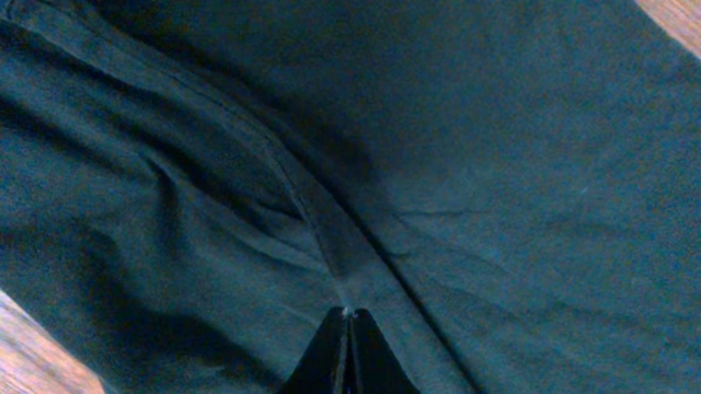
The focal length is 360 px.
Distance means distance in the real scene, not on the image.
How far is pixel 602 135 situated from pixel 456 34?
7.1 centimetres

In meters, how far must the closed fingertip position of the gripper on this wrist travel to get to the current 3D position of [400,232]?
0.051

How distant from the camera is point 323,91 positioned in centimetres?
13.4

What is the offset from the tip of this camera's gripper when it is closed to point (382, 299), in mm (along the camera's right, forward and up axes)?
(14, 41, -5)

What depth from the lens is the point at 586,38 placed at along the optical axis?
0.138 metres

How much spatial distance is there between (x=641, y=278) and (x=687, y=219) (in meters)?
0.031

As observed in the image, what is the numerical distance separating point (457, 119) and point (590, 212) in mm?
66

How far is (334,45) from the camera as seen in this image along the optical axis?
13.4 cm

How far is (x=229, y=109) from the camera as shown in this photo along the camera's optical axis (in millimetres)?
131

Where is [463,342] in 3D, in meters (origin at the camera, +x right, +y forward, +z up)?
(0.046, 0.139, -0.057)

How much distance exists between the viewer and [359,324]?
0.262 feet

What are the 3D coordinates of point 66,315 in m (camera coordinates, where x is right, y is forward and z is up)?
(-0.101, 0.127, -0.043)

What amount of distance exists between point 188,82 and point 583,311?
0.580ft

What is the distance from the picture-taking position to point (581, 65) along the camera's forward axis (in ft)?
0.457

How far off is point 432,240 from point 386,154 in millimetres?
37

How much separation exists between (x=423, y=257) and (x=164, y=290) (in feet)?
0.325

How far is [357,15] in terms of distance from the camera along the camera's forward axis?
0.134 m

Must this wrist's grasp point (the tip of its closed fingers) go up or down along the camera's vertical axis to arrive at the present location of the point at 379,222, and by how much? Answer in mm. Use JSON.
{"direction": "up", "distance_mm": 25}

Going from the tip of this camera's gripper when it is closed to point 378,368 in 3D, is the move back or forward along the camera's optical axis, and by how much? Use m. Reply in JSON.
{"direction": "back", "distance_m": 0.034}

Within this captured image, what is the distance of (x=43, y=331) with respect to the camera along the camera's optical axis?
0.130 metres

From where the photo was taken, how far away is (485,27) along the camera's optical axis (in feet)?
0.449

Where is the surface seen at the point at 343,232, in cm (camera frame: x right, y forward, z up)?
(-0.1, 13.4, -1.4)
